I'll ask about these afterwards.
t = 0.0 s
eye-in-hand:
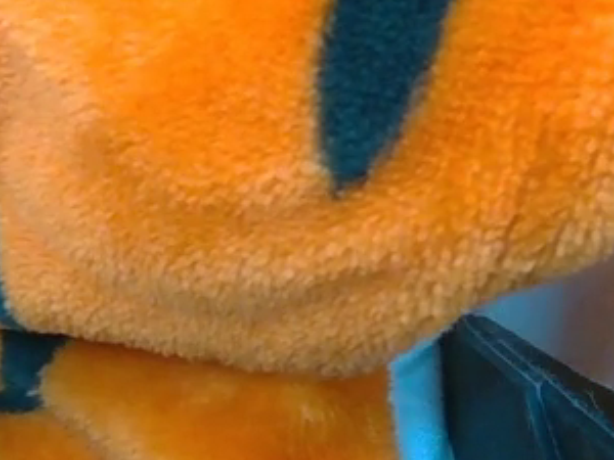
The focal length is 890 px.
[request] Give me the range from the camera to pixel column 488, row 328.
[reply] 13.8 centimeters
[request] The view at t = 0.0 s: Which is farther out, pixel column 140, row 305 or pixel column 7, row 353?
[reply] Pixel column 7, row 353
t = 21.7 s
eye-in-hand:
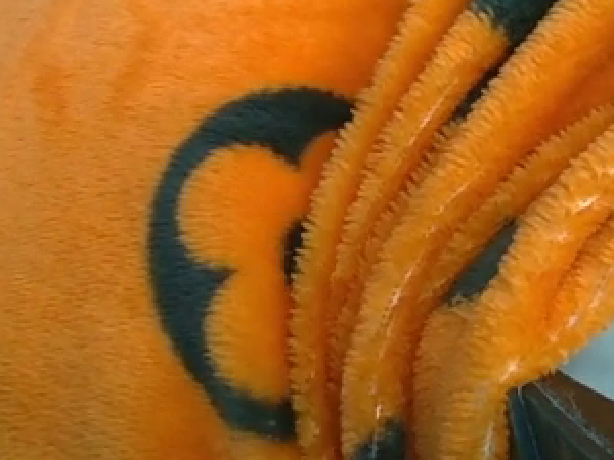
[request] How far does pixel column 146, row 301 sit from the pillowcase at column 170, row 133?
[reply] 2.7 centimeters
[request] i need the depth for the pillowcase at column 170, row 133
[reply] 13.7 centimeters
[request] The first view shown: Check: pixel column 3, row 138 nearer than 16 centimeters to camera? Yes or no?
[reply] Yes
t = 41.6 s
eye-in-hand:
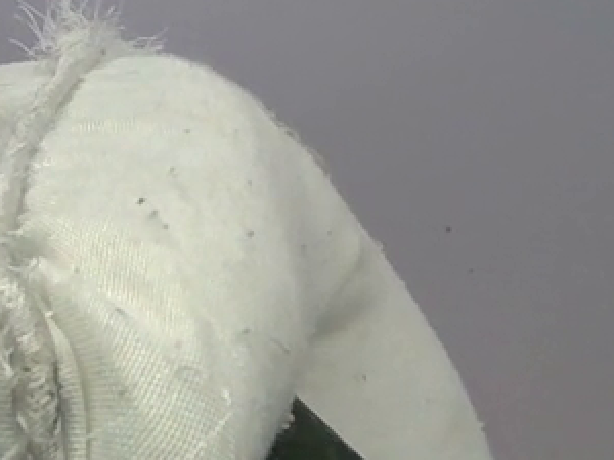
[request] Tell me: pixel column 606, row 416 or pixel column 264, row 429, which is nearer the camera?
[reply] Pixel column 264, row 429
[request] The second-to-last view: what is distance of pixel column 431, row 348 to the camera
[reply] 11.6 centimeters
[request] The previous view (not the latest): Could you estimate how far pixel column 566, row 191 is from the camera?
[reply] 11.2 centimeters
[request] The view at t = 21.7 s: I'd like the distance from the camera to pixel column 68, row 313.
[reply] 13.5 centimeters
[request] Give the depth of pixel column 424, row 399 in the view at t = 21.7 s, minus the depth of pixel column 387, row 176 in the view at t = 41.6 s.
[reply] -36.8 centimeters
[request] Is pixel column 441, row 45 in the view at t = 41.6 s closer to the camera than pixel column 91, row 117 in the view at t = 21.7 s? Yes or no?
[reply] No
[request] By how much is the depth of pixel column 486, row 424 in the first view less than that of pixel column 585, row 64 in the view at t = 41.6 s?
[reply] 34.3 centimeters
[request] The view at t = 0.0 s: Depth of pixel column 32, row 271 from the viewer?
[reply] 10.8 centimeters
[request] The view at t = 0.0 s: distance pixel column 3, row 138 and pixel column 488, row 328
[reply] 7.7 centimeters
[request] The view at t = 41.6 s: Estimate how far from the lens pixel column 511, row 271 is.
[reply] 51.8 centimeters
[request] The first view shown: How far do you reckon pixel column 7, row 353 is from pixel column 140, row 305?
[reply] 3.4 centimeters
